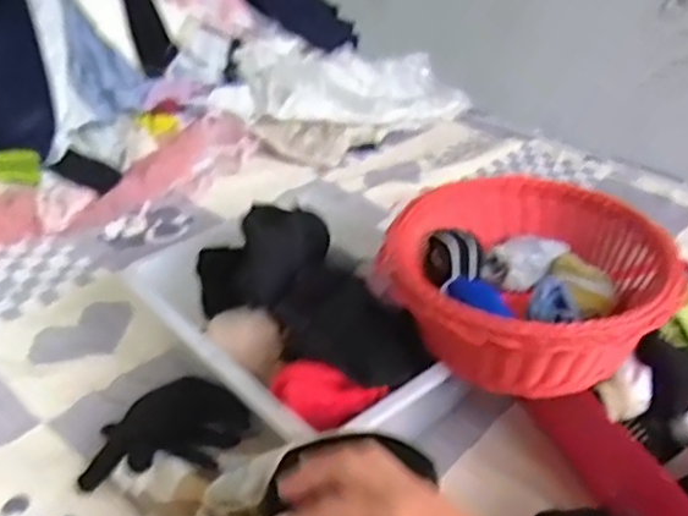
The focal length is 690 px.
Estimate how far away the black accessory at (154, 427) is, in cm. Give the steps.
Opposite edges: (79, 487), (252, 415)
Physical size ≈ 18.6 cm
Apparent size = √((252 − 79)² + (487 − 415)²) = 187 px
Distance from the camera = focal length × physical size ÷ apparent size = 690 × 18.6 ÷ 187 = 68.6 cm
